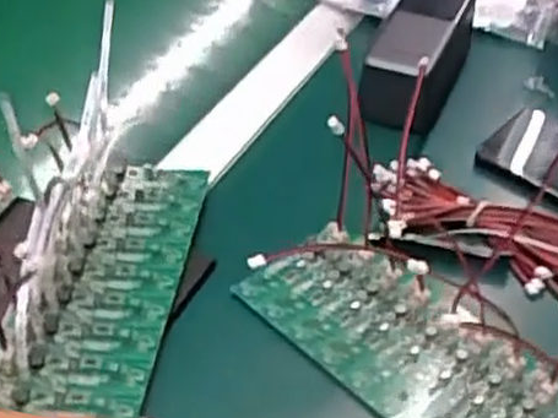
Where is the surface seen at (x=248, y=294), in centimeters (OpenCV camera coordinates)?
(-1.6, 4.7, 50.7)

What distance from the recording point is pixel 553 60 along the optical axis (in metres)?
0.686

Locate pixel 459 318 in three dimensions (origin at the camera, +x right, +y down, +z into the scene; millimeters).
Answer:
(97, 59, 486)

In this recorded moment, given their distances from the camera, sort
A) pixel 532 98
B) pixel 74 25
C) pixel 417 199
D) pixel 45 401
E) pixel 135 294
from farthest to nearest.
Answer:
pixel 74 25
pixel 532 98
pixel 417 199
pixel 135 294
pixel 45 401

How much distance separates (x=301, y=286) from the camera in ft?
1.677

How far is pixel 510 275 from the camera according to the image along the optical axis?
0.515 meters

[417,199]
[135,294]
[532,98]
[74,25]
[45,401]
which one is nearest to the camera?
[45,401]

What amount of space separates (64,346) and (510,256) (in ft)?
0.810

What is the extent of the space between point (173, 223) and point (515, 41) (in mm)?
331

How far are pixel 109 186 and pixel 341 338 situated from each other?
0.580 ft

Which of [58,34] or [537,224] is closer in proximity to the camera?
[537,224]

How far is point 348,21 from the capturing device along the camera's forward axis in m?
0.732

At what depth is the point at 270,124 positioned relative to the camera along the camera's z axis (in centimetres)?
64.1

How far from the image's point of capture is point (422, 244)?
1.741ft

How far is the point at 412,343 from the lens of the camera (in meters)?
0.478

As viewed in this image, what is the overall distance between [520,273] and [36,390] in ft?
0.869

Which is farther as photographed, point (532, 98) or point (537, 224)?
point (532, 98)

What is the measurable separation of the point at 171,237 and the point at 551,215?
0.734ft

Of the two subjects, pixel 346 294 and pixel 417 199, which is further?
pixel 417 199

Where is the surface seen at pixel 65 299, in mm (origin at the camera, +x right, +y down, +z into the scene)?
(-110, 47, 495)

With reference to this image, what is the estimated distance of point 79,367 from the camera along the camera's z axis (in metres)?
0.466

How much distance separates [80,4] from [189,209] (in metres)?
0.600

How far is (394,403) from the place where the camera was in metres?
0.454
